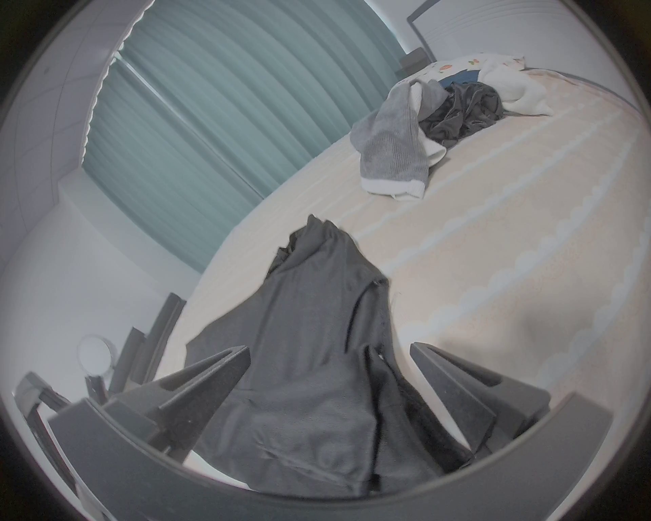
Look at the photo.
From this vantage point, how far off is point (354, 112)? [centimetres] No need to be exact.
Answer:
110 centimetres.
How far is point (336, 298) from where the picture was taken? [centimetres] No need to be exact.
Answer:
Roughly 20 centimetres from the viewpoint.
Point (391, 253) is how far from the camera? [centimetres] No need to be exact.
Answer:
Approximately 20 centimetres.
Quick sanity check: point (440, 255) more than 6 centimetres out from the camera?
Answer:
Yes.
